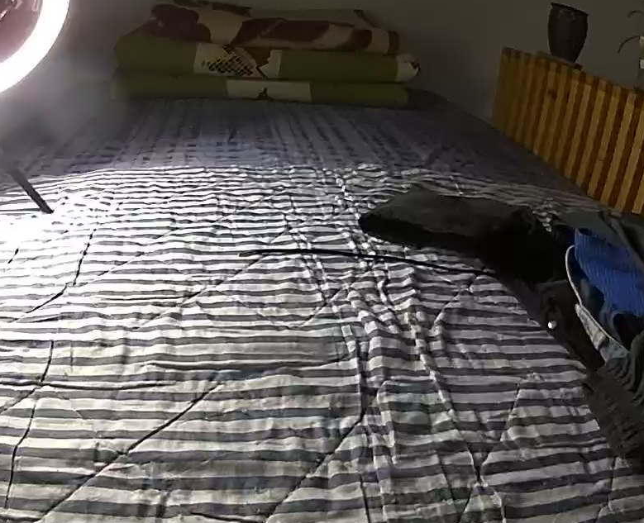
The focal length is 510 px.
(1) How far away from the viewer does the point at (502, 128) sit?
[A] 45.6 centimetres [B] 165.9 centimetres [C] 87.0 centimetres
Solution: B
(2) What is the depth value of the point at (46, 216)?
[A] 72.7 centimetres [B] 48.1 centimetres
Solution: A
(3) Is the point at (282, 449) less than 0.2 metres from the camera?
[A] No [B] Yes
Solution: A
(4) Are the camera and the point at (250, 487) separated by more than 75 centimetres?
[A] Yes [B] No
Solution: B
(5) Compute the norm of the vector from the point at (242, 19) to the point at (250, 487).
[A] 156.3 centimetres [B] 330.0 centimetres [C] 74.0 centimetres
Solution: A
